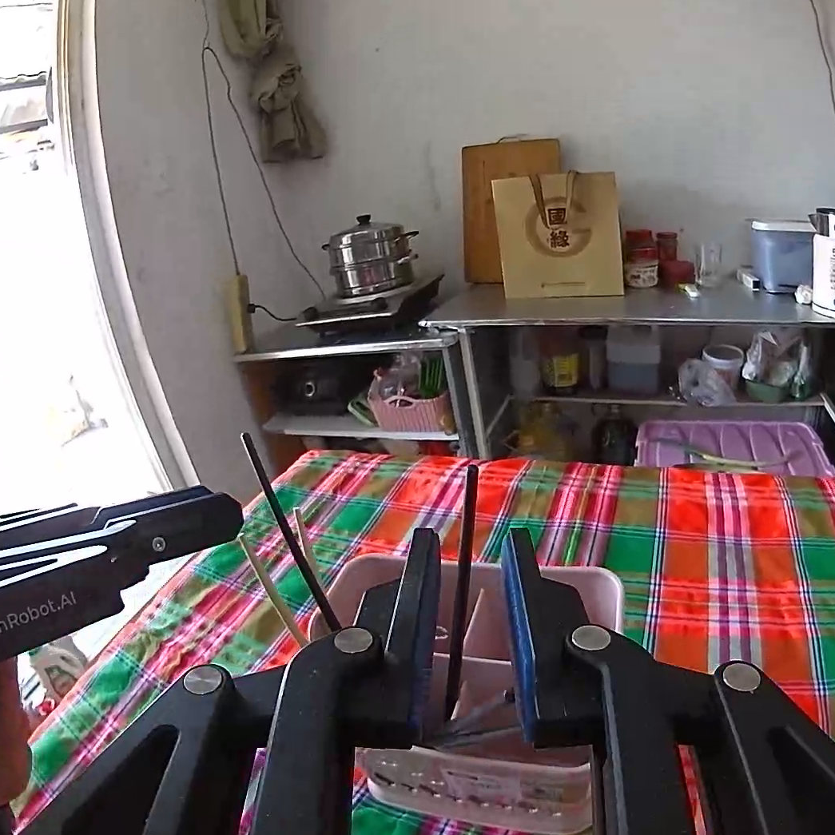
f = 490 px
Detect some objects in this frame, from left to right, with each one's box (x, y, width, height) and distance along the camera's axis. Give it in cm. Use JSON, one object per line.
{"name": "pink plastic basket", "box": [328, 555, 296, 280], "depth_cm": 18.3}
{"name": "pink plastic basket", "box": [368, 391, 88, 42], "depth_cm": 128.8}
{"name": "wooden cutting board", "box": [463, 138, 100, 146], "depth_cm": 133.9}
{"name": "beige paper bag", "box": [492, 171, 132, 127], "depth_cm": 114.3}
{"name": "clear plastic container", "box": [509, 327, 34, 73], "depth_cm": 146.8}
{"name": "clear plastic container", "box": [579, 326, 28, 65], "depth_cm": 139.1}
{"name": "clear plastic container", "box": [606, 325, 56, 71], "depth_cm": 134.0}
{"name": "red lidded jar", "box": [624, 229, 30, 24], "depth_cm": 126.8}
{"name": "red lidded jar", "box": [655, 231, 23, 30], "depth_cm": 126.2}
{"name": "clear plastic container", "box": [751, 220, 63, 73], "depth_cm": 100.0}

